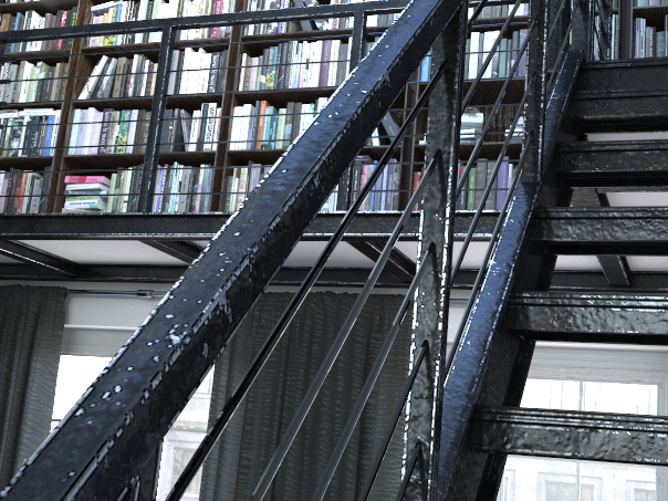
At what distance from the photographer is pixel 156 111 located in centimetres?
393

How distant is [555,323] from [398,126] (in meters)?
3.10

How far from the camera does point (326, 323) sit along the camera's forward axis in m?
4.35

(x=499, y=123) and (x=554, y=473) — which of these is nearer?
(x=554, y=473)

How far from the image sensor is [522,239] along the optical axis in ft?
4.67

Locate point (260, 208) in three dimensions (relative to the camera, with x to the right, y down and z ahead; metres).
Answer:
(-0.05, -0.03, 0.64)

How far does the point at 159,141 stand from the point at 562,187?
2363 millimetres

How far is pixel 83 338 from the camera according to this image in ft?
16.6

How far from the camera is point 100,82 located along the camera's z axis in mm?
4924

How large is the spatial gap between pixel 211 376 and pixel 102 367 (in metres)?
0.62

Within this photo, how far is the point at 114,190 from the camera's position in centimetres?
474

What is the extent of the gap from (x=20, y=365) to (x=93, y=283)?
0.53 metres

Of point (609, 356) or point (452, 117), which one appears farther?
point (609, 356)

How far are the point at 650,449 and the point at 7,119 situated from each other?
4528 mm

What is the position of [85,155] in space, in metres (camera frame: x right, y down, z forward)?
(-1.21, -0.46, 4.81)

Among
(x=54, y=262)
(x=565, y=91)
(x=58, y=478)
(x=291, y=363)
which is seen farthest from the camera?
(x=54, y=262)

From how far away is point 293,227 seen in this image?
646mm

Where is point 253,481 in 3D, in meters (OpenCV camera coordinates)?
(-0.35, 1.01, 4.32)

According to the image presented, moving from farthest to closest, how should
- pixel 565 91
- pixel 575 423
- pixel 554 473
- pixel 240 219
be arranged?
pixel 554 473
pixel 565 91
pixel 575 423
pixel 240 219

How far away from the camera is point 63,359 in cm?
510

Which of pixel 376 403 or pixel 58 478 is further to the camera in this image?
pixel 376 403

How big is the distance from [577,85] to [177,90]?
117 inches

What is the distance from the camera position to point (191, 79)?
473 cm
